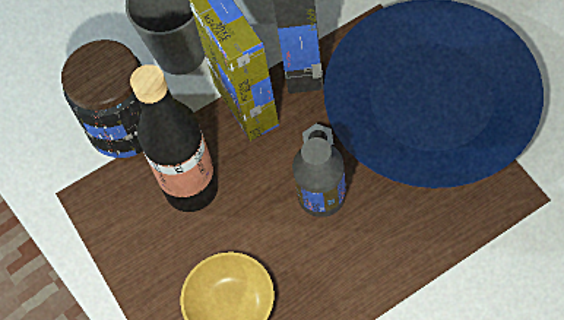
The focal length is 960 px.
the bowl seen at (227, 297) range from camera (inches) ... 39.3
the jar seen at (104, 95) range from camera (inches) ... 38.5
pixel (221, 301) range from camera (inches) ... 39.3
